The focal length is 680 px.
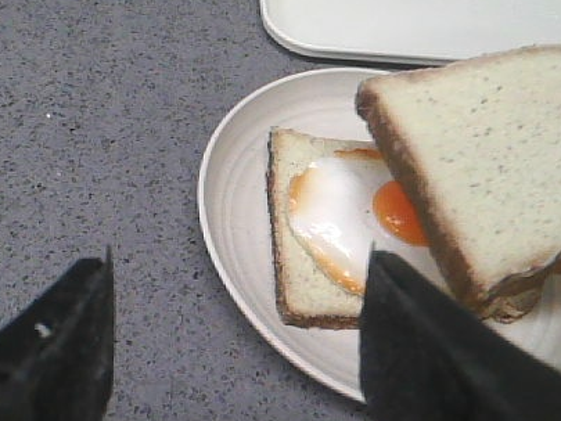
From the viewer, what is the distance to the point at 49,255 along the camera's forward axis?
0.31 m

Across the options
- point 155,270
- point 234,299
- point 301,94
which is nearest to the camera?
point 234,299

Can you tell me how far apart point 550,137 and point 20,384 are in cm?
26.9

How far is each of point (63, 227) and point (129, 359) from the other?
72 millimetres

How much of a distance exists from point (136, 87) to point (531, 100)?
20.7 cm

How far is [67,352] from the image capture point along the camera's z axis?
8.8cm

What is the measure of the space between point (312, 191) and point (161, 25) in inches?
6.43

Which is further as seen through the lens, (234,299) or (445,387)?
(234,299)

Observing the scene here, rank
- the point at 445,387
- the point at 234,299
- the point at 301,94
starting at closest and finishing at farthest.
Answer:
the point at 445,387 < the point at 234,299 < the point at 301,94

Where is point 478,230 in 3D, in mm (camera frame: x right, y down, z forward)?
(77, 7, 274)

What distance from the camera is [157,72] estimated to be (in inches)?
15.34

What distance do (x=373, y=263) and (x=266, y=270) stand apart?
0.21 metres

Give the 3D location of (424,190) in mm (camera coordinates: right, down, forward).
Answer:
(59, -9, 285)

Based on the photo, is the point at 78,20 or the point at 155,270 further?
the point at 78,20

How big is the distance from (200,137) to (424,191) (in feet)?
0.45

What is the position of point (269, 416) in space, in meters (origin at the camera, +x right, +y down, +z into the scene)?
(-0.005, 0.084, 0.291)

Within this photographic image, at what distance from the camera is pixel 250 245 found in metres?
0.33

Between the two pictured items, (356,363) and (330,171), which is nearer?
(356,363)

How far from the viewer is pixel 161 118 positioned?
1.214 feet

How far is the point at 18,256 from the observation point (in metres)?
0.30

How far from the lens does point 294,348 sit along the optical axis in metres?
0.30

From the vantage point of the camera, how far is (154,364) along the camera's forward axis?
11.48 inches

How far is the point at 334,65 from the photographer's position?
427mm
